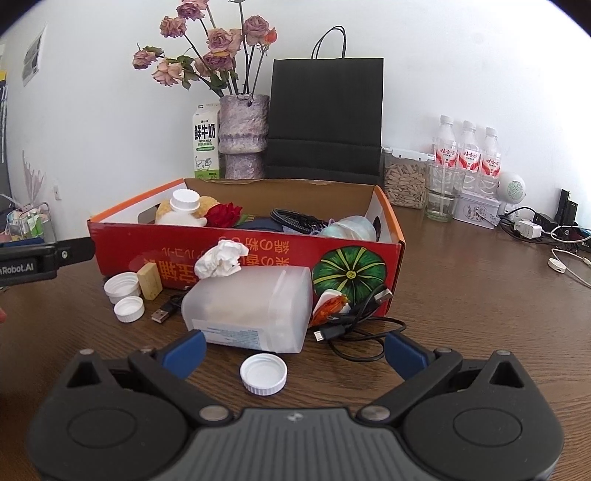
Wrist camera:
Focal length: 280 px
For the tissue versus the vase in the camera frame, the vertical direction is down.
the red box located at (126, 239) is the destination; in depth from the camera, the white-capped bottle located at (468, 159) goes closer
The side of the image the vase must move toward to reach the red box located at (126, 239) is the left.
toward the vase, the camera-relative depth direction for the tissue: farther
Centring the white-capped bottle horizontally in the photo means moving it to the left.
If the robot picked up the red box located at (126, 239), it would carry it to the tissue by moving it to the right in the frame.
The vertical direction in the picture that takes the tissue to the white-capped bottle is up.
